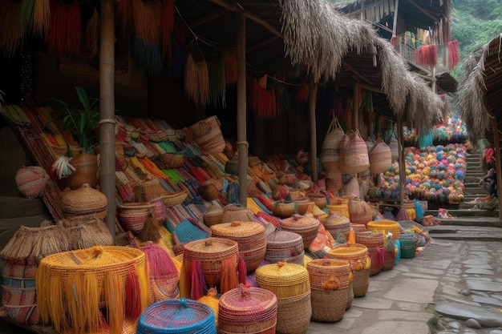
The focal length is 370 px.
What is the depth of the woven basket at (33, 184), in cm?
300.6
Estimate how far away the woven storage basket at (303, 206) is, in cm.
485.2
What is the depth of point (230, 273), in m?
2.547
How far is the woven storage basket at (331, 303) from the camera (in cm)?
289.5
